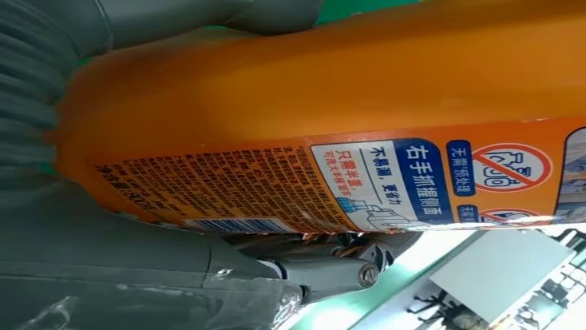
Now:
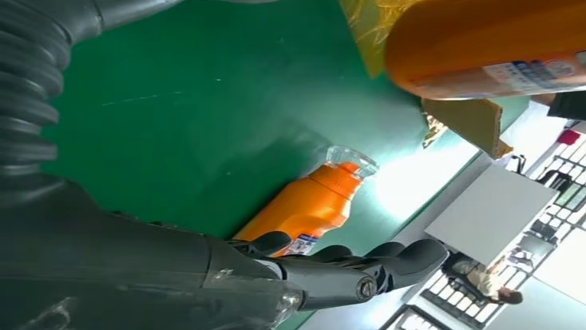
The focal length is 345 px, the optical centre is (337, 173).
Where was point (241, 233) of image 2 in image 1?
hidden
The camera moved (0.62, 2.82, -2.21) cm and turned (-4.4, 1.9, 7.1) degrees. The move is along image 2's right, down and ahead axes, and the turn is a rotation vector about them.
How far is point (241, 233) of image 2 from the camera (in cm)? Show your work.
Same point in image 1: hidden, so can't triangulate
Depth ≈ 32.2 cm
